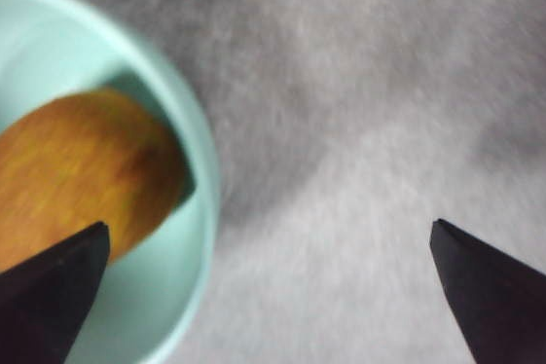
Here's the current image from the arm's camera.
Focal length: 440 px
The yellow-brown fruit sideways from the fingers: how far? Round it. Relative to the jaws, the side-to-side position of the yellow-brown fruit is 0.06 meters left.
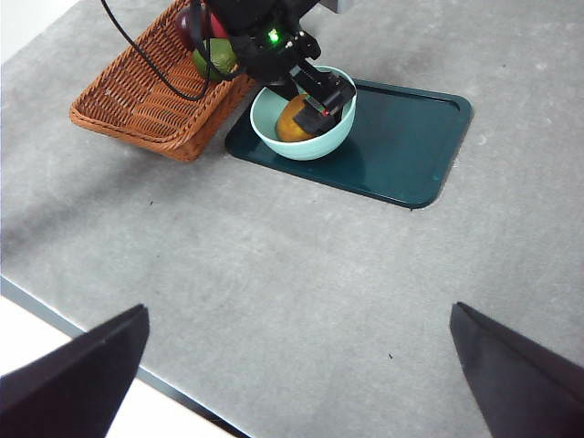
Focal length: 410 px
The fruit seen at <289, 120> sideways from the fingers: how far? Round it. Relative to the jaws, the side-to-side position of the fruit seen at <289, 120> is 0.01 meters left.
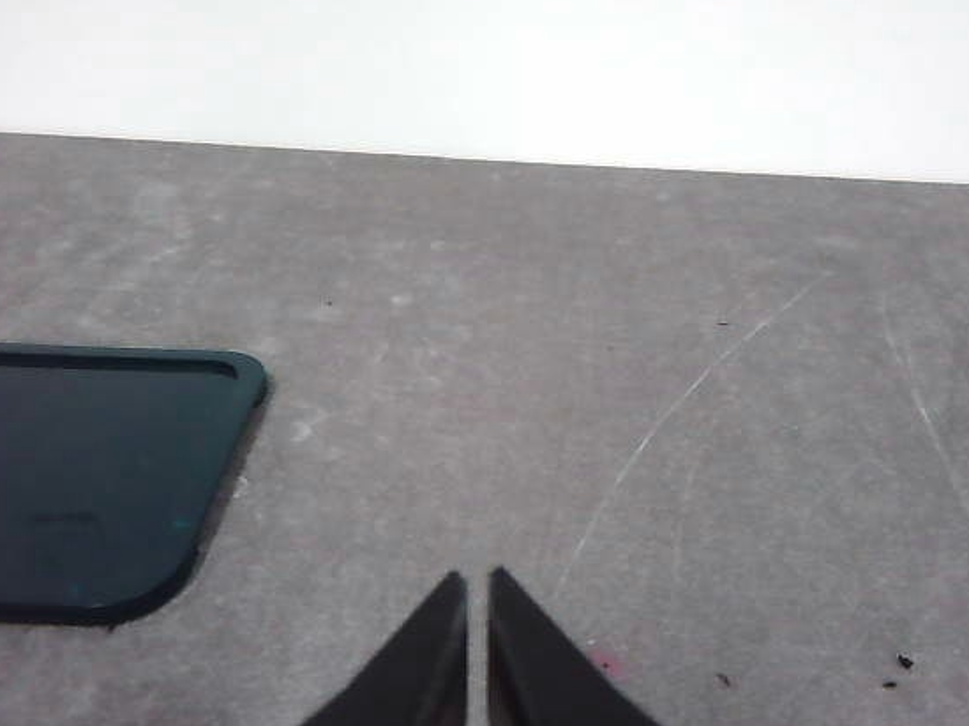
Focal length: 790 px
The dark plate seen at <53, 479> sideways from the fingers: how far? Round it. Relative to the jaws, the side-to-side position of the dark plate seen at <53, 479> is 0.16 meters left.
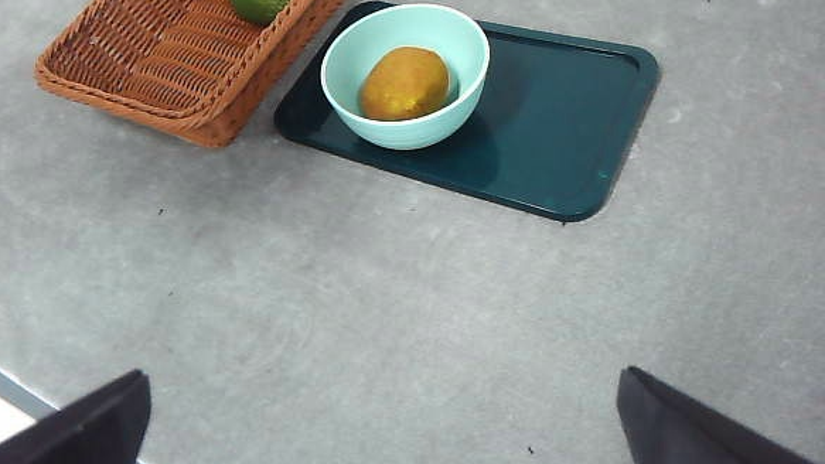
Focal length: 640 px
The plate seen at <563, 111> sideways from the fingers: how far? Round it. Relative to the jaws, the side-to-side position of the plate is 0.13 meters right.
